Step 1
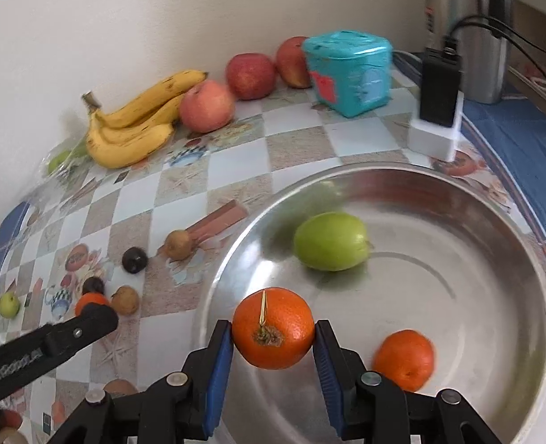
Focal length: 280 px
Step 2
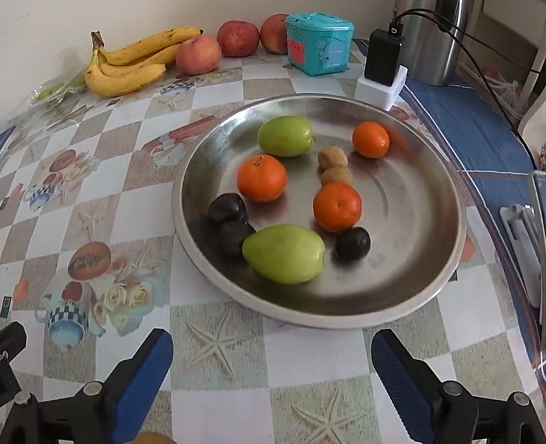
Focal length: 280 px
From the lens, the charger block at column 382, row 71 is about 278 mm away.
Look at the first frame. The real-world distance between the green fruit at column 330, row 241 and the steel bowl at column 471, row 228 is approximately 111 mm.
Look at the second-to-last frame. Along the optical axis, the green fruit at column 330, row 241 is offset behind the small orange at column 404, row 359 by 52 mm.
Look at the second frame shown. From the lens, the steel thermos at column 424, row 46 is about 331 mm away.
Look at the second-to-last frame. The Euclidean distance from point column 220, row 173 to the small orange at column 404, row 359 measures 240 mm.
